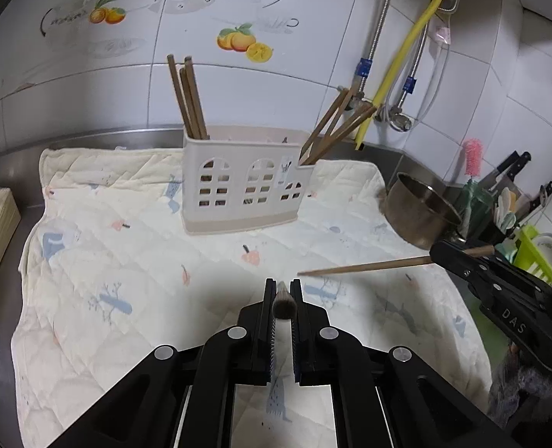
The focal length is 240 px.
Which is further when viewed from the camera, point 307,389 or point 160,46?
point 160,46

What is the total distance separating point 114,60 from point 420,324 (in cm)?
62.0

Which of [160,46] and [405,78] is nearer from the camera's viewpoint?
[160,46]

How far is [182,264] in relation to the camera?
0.284 metres

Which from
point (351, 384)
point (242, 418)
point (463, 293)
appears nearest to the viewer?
point (351, 384)

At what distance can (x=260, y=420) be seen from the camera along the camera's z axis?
16.1 centimetres

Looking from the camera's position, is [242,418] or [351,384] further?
[242,418]

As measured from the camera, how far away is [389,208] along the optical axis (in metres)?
0.471

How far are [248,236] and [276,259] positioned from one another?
57 mm

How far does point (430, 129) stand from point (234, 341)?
69.2cm

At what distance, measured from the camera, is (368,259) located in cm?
37.0

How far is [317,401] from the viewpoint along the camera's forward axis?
184 mm

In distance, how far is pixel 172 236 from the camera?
0.316 m

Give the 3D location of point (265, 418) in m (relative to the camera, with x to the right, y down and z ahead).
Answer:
(-0.012, 0.178, 0.164)

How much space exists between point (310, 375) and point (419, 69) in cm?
68.5

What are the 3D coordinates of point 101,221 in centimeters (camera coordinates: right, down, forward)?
(-26.7, -0.4, 29.1)

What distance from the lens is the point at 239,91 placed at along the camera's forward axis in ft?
1.205

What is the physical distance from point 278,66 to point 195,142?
24.0 centimetres

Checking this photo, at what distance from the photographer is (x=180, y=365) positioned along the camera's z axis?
0.063m

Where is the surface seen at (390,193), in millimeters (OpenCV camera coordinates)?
(251, -69, 475)

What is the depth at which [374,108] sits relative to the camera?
0.257 metres

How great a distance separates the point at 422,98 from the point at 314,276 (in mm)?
583

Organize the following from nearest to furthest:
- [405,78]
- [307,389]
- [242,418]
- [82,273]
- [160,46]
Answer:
[242,418] < [307,389] < [82,273] < [160,46] < [405,78]
